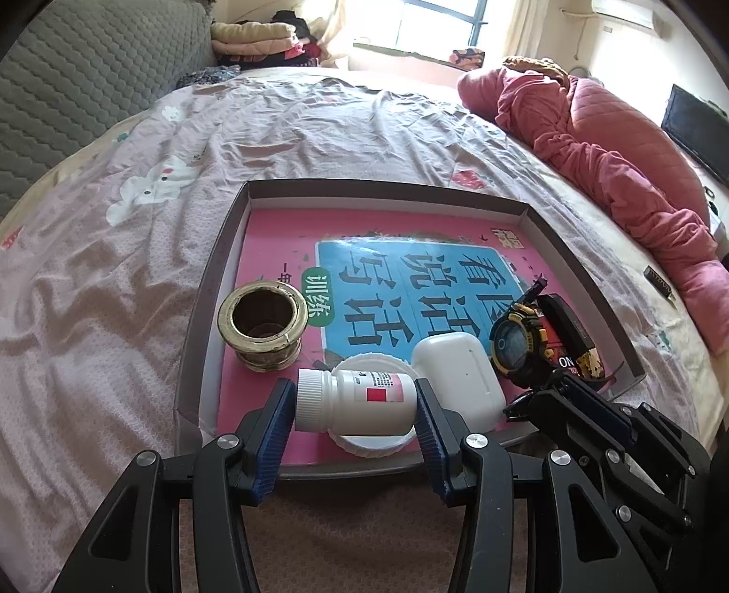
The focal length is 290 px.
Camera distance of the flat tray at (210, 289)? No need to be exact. 15 cm
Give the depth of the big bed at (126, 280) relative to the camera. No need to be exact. 17 cm
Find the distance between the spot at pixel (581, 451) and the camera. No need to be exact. 8 cm
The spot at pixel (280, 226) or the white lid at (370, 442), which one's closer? the white lid at (370, 442)
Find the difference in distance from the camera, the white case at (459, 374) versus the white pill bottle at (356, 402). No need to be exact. 4 cm
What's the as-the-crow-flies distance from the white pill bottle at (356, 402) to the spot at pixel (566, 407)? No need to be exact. 9 cm
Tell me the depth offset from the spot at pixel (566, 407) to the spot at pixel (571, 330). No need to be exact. 8 cm
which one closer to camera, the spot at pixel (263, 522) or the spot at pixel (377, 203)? the spot at pixel (263, 522)
